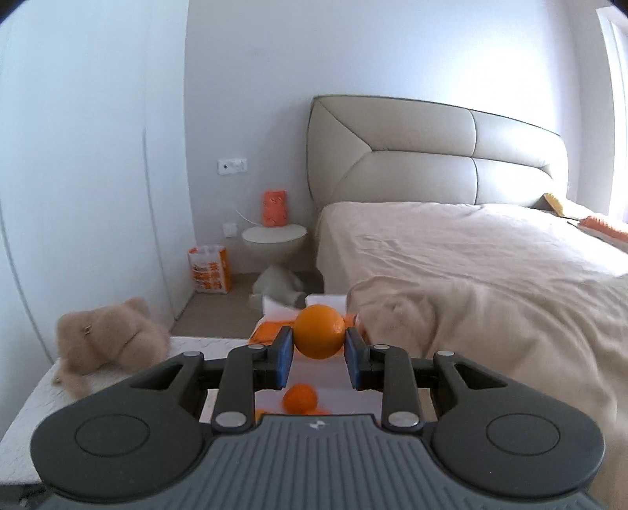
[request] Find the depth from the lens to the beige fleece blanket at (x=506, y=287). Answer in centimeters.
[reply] Roughly 30.1 centimeters from the viewpoint.
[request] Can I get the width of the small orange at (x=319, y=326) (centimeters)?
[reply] It's about 2.2 centimeters across.
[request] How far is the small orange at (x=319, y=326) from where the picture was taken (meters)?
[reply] 0.121 meters from the camera.
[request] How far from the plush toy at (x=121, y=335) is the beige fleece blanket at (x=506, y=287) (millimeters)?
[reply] Just about 515 millimeters.
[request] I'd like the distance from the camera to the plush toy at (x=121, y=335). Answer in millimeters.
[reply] It's roughly 338 millimeters from the lens.
